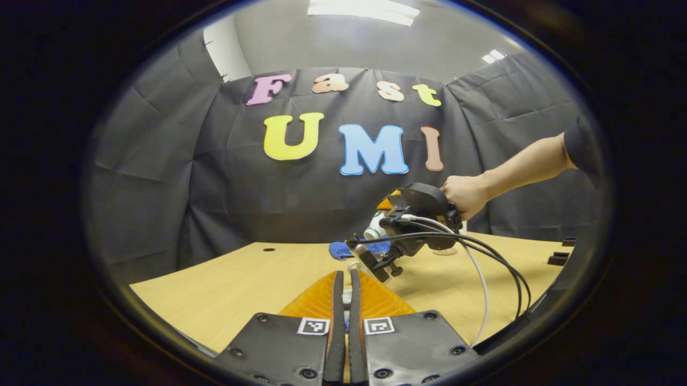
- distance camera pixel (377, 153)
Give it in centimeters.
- 89 centimeters
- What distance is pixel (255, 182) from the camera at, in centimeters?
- 83 centimeters
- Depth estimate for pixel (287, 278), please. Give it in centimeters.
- 40 centimeters
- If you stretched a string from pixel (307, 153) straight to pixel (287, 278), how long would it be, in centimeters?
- 70 centimeters
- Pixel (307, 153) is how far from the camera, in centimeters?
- 87 centimeters
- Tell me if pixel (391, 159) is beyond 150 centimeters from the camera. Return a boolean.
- False
